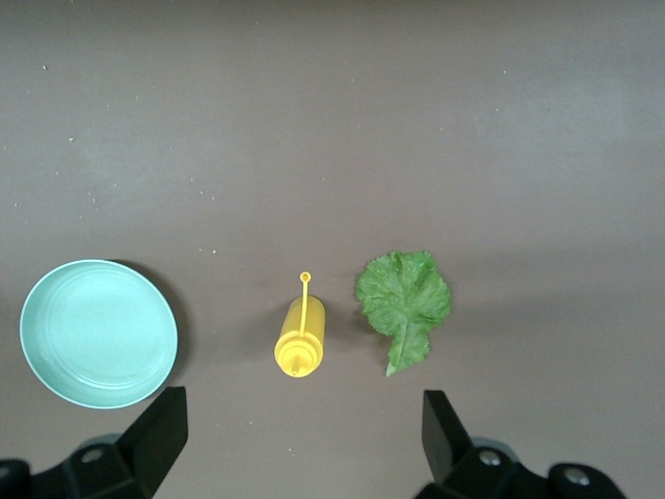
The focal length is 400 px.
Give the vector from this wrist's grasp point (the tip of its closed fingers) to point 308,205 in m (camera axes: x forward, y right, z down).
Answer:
(0.349, -0.024, -0.118)

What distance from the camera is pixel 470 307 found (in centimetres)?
53.6

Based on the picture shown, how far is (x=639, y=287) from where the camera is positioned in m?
0.534

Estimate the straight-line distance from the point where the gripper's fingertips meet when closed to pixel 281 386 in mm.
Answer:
409

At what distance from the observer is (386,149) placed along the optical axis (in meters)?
0.504

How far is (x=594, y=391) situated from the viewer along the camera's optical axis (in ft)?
1.819

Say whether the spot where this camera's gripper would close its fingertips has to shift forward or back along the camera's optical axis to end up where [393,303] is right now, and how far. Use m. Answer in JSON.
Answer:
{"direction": "forward", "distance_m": 0.357}

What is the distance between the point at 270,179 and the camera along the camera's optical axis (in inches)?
19.98

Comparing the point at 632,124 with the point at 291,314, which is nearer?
the point at 291,314

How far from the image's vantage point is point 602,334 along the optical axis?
1.781 ft

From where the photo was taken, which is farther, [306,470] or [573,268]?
[306,470]

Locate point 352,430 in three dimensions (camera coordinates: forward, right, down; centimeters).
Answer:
(55.9, 2.5, 25.1)

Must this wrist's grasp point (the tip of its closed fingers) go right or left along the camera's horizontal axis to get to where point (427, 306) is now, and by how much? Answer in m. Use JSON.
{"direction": "right", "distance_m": 0.131}

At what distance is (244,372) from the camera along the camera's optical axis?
544 mm

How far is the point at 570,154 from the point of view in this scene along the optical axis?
1.667ft

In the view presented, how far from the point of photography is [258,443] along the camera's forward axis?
0.560 metres

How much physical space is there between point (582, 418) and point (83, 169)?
29.46 inches

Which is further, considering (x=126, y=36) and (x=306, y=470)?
(x=306, y=470)

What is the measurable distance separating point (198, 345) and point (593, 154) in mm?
572

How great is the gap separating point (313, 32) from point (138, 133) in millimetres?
248

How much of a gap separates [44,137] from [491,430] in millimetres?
707

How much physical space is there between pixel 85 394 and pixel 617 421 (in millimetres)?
731

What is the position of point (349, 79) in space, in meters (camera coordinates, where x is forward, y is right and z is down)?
(0.491, 0.018, -0.210)

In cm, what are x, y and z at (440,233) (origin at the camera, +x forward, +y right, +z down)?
(52.1, 13.6, -2.3)

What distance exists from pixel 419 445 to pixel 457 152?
0.404m
